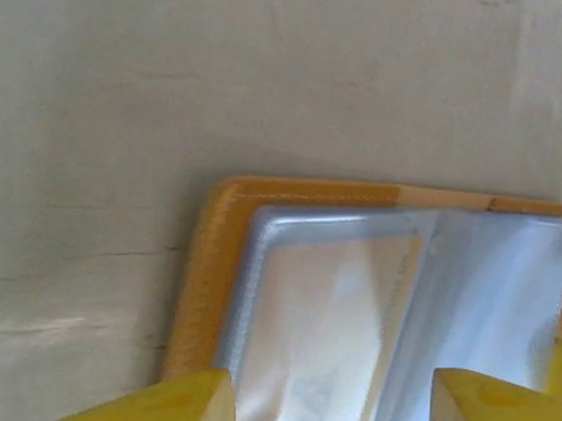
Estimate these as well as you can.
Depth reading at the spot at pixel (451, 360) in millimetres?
185 mm
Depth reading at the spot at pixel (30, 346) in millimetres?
109 mm
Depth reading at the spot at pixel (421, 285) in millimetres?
163 mm
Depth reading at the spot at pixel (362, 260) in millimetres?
143 mm
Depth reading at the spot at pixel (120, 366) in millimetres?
122 mm
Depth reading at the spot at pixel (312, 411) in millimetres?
152 mm
